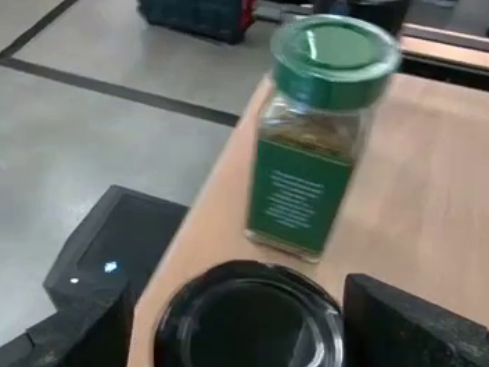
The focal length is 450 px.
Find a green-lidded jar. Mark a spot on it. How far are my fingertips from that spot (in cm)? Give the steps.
Where the fingertips would meet: pixel (235, 294), depth ≈ 11.0 cm
Green-lidded jar: pixel (337, 53), depth ≈ 15.7 cm
Ahead = object depth − fingertip depth = 15.7 − 11.0 = 4.7 cm
Right of the fingertips ≈ 4.0 cm
Down from the fingertips ≈ -7.6 cm
Straight-line distance = √(ahead² + right² + down²) = √(4.7² + 4.0² + (-7.6)²) = 9.8 cm
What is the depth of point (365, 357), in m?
0.09
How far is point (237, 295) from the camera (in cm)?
9.7
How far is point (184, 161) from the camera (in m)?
1.48
